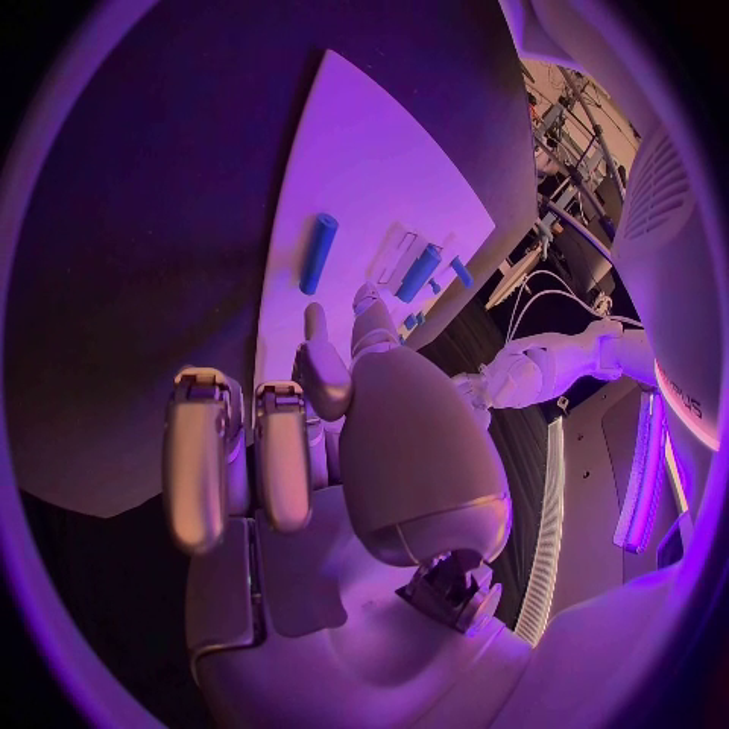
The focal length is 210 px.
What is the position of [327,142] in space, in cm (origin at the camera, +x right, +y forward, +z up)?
(-1.7, 8.6, 9.8)

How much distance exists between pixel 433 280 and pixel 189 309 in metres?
0.303

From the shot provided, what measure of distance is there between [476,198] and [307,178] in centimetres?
22.2

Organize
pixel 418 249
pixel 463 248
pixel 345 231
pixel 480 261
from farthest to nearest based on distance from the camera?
pixel 480 261 > pixel 463 248 > pixel 418 249 > pixel 345 231

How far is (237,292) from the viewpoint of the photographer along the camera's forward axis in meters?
0.128

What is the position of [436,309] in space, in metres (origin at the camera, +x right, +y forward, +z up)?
(0.199, 0.495, 0.113)

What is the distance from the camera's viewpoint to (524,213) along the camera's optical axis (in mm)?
350

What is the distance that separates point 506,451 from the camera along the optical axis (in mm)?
1459

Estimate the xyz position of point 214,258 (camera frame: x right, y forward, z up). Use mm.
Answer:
(-87, 99, 51)

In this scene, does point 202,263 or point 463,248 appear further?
point 463,248

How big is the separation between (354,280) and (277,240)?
0.313 feet

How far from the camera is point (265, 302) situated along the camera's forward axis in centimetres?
14.9

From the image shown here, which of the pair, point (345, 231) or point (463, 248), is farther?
point (463, 248)

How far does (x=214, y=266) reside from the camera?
0.337ft

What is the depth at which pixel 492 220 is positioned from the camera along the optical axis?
11.09 inches

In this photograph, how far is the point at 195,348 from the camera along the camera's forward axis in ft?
0.438

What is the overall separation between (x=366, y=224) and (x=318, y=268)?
5.4 centimetres

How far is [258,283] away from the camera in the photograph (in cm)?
13.5

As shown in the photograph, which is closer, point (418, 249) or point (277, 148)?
point (277, 148)

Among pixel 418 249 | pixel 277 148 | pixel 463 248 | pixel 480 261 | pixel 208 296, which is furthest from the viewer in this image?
pixel 480 261

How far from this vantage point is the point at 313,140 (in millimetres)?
82

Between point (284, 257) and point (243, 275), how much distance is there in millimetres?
30

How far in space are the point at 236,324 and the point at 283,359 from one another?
86mm
